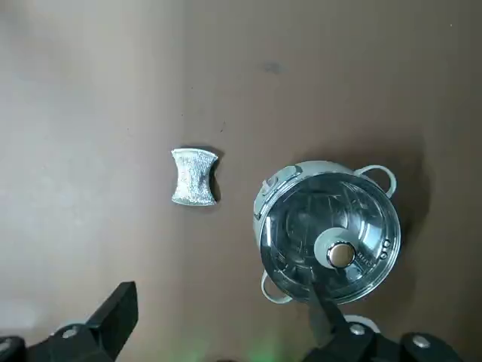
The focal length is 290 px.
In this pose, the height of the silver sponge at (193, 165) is 2 cm.
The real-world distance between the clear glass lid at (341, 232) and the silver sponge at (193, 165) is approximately 31 cm.
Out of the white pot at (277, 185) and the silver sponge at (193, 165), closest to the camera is the white pot.
